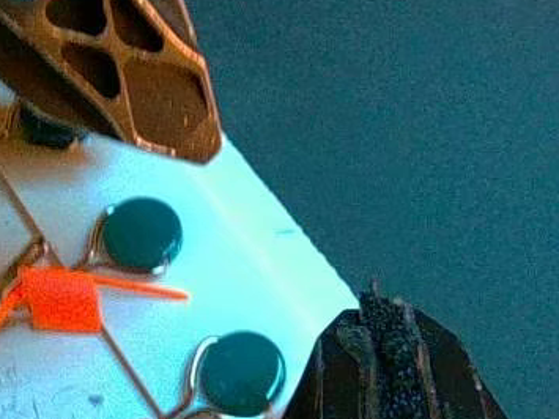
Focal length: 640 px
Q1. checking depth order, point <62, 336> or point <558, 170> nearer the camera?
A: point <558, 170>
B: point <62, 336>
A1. B

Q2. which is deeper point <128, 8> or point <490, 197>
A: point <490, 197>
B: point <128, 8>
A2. A

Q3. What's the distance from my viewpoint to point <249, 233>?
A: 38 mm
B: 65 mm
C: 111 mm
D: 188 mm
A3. D

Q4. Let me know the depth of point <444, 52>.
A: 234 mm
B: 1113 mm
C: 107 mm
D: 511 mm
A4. A

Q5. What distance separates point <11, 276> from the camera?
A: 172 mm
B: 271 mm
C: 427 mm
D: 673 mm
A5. A

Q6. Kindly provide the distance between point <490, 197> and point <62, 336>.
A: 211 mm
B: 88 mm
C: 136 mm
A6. C

